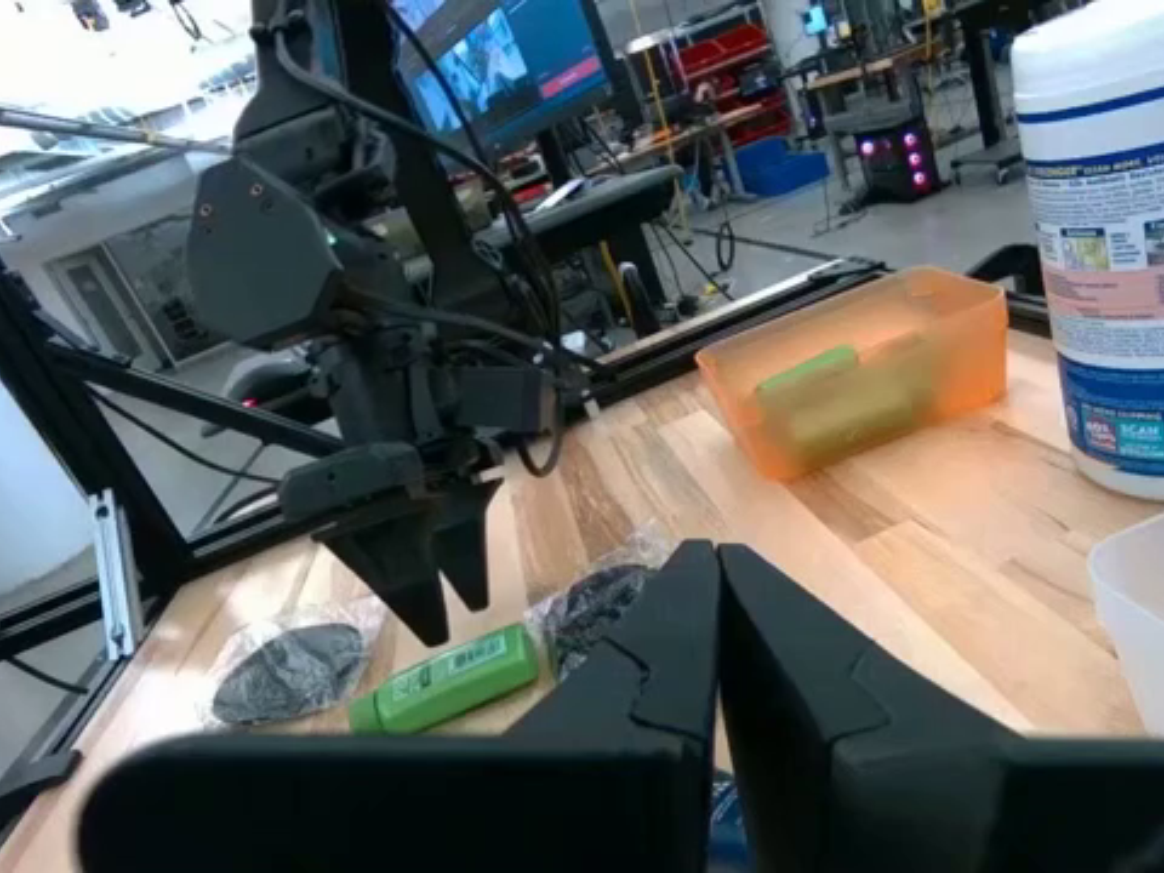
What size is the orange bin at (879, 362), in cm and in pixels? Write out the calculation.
True size ≈ 17.8 cm
Edge pixels: (729, 419), (1005, 313)
Apparent size = sqrt((1005 - 729)^2 + (419 - 313)^2) = 296 px
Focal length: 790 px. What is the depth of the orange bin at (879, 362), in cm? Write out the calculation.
Distance from the camera = focal length * true size / apparent size = 790 * 17.8 / 296 = 47.5 cm
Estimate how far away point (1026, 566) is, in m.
0.36
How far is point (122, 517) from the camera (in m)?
0.67
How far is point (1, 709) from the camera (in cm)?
70.1
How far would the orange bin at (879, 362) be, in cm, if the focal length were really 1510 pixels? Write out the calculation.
Distance from the camera = focal length * true size / apparent size = 1510 * 17.8 / 296 = 90.8 cm
